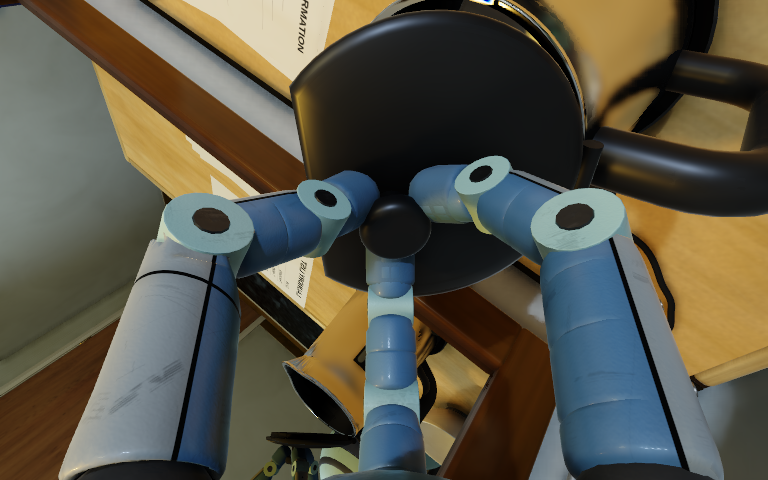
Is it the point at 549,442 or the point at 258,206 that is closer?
the point at 258,206

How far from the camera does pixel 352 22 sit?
1.361 ft

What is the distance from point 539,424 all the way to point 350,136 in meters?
0.32

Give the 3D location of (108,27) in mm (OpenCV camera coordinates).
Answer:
(-372, -287, 517)

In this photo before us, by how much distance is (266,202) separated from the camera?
0.09 metres

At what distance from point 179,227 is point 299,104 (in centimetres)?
6.1

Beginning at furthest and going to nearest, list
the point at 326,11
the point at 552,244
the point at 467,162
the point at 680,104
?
the point at 326,11 > the point at 680,104 > the point at 467,162 > the point at 552,244

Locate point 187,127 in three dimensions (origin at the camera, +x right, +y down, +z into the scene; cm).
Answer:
(-23.4, -13.4, 45.5)

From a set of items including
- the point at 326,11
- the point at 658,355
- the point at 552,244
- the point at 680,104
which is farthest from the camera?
the point at 326,11

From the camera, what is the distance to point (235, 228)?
80mm

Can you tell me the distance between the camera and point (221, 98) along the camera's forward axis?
0.53m

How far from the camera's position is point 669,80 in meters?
0.23

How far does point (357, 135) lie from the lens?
0.12 meters

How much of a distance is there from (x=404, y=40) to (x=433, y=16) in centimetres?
1.0

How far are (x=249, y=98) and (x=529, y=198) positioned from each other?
0.54 m

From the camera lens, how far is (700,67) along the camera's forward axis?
0.730 feet

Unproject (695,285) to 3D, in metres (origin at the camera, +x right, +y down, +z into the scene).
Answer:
(0.289, 0.042, 0.356)

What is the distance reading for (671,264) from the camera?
1.174ft

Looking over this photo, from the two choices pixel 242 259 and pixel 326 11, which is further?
pixel 326 11

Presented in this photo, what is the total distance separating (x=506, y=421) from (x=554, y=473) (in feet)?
0.23

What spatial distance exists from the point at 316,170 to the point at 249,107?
0.46m

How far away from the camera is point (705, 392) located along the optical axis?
42.9 centimetres

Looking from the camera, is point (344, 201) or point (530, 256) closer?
point (530, 256)
